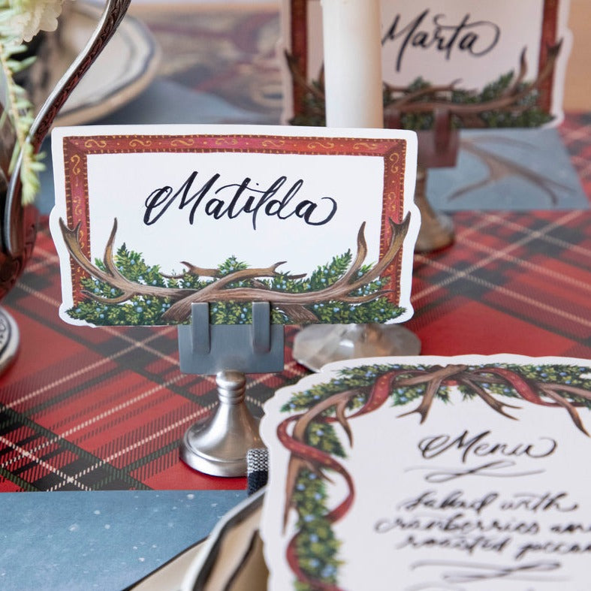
The estimated width of the ornate metal stand @ (229, 368) is 23 mm.
Judging from the image, the ornate metal stand @ (229, 368) is about 41 mm long.
Seen from the camera, the ornate metal stand @ (229, 368) lies at a depth of 321 mm.
